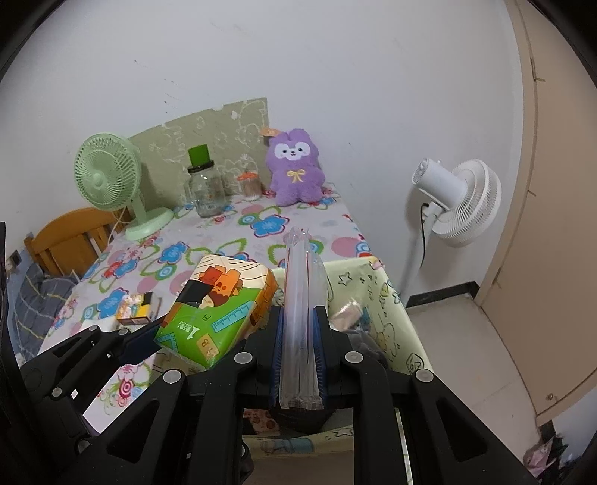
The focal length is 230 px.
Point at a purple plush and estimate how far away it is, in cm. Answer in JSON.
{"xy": [291, 159], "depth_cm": 52.7}
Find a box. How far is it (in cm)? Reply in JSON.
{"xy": [220, 305], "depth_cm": 12.2}
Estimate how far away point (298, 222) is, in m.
0.482
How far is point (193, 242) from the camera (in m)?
0.469
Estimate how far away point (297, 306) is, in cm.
11.5
